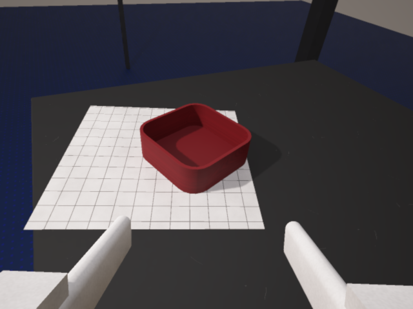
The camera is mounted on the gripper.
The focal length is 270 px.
> What's the depth of the tray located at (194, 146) in this frame in inches?
Around 16.6 inches.
> I'm aiming for the tray: left or right from here?
Left.
